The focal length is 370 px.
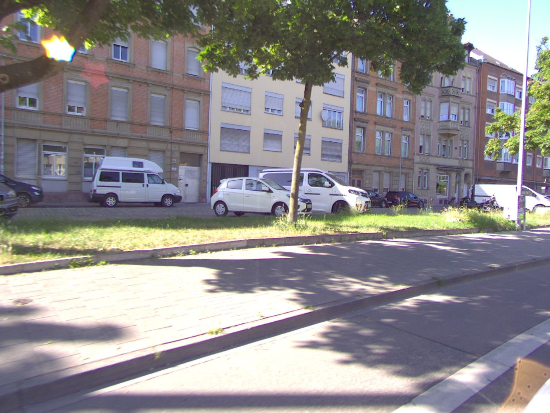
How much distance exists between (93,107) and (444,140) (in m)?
34.9

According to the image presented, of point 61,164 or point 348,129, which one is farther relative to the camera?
point 348,129

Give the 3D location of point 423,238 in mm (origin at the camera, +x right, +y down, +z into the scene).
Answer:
(3999, 822, 10310)

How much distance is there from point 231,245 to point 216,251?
62cm

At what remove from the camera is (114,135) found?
2173cm

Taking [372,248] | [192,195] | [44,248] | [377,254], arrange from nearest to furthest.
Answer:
[44,248], [377,254], [372,248], [192,195]

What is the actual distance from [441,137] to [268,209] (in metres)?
33.9

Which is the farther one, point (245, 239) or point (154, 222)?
point (154, 222)

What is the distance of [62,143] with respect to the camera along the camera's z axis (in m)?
20.4

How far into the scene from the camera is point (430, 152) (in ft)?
131

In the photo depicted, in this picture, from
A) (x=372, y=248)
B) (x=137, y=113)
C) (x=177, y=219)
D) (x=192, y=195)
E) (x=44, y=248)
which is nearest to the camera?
(x=44, y=248)

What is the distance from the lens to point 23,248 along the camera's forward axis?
5.68 meters

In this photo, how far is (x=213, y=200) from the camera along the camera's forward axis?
1403 centimetres

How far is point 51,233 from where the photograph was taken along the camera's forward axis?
682cm

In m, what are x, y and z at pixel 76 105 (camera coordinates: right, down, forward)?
(-11.32, -5.55, 20.68)

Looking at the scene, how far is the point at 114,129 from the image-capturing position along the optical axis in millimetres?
21677

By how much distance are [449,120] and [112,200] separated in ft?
116

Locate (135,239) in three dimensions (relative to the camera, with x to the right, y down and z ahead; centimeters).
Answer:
(-257, 59, 678)

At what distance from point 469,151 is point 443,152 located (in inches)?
181

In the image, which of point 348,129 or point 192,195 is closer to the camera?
point 192,195

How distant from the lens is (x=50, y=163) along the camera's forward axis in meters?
20.2

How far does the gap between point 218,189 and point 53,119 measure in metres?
12.3

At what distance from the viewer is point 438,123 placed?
40.2 m
